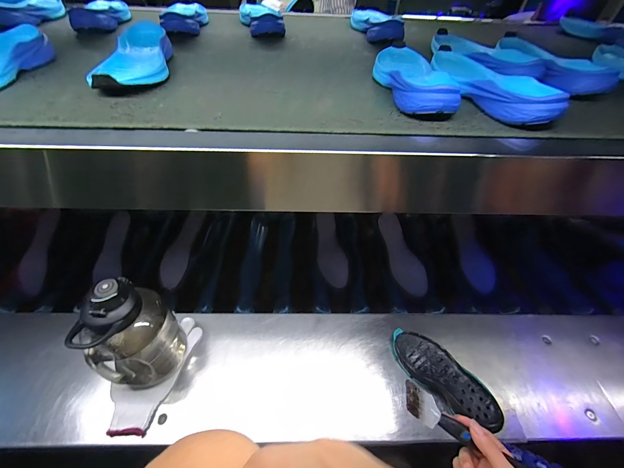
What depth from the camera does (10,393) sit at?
19.87 inches

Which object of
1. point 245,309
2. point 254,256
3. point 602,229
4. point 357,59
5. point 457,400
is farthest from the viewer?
point 602,229

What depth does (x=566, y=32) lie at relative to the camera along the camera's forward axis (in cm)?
79.4

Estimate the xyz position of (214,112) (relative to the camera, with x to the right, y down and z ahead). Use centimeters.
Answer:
(-13.6, -16.9, 40.2)

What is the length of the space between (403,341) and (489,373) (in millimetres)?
174

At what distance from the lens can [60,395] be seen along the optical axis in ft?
1.653

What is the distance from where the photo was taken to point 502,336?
62.2 centimetres

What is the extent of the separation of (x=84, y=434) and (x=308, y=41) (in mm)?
873

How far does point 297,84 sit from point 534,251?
0.834 meters

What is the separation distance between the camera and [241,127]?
379 millimetres

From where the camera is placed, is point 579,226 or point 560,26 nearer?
point 560,26

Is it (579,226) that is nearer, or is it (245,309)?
(245,309)

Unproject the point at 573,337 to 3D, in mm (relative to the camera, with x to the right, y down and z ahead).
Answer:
(571, 227, 630)

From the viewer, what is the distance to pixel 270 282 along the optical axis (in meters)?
0.753

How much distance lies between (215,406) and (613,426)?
728mm

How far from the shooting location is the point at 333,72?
53.5 cm

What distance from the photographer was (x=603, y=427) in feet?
1.722

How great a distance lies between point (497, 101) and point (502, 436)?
56.5 centimetres

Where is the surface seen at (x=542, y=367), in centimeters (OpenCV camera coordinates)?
(47.6, 27.5, 59.6)

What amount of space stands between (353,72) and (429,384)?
595 mm

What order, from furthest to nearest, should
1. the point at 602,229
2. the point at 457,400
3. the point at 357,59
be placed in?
the point at 602,229, the point at 357,59, the point at 457,400

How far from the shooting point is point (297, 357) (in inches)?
22.62
